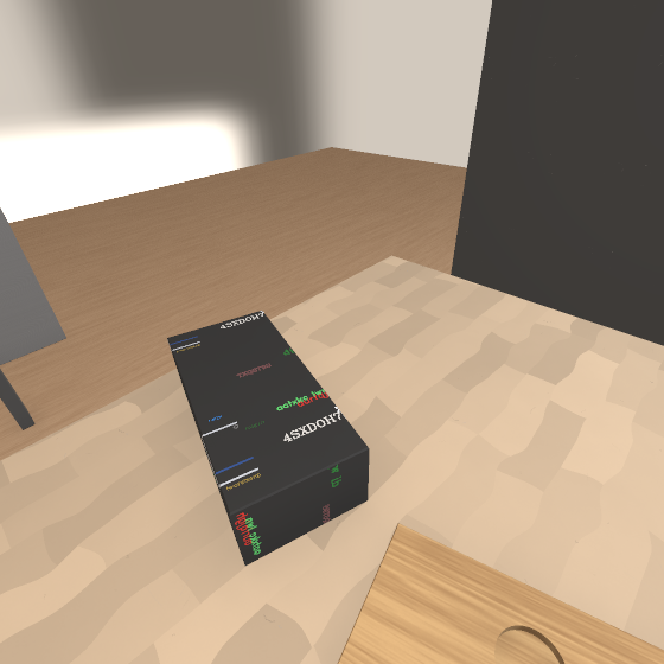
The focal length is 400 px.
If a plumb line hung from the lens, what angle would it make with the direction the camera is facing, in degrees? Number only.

55

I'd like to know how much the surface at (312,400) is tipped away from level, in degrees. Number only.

0

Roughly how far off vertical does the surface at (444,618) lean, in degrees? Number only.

90

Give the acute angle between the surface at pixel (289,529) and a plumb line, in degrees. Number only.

0

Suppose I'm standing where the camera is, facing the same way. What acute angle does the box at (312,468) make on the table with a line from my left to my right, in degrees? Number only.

62

